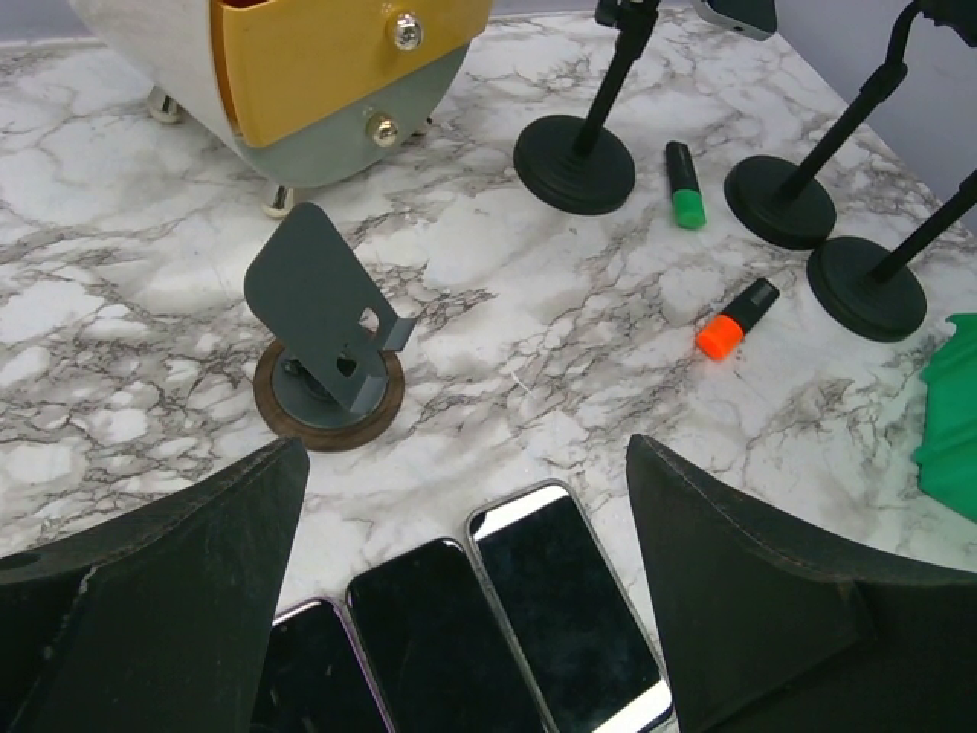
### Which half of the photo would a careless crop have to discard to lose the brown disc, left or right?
Left

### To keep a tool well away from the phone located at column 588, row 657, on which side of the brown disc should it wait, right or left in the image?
Left

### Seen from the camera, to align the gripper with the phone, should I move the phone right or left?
Left

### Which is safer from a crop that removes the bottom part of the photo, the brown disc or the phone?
The brown disc

